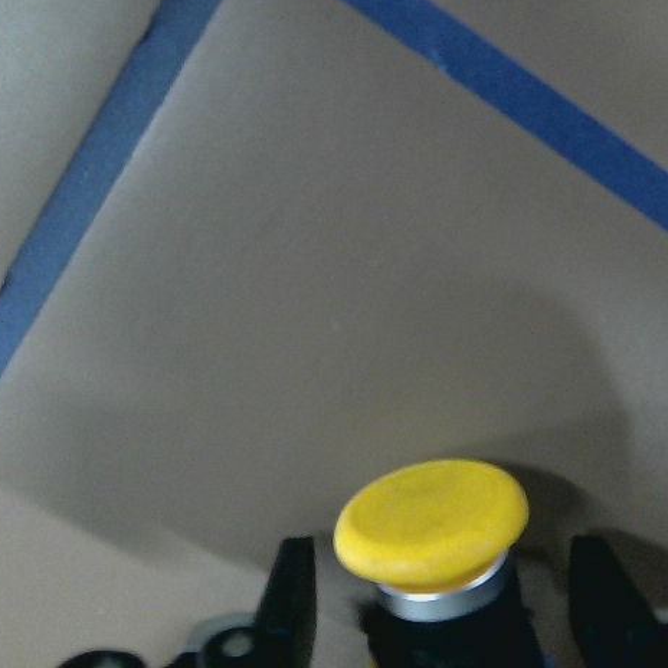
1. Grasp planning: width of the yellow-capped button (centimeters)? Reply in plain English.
Edge to edge, the yellow-capped button spans 3.7 cm.
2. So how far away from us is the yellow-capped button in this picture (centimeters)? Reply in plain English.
The distance from the camera to the yellow-capped button is 12.8 cm.
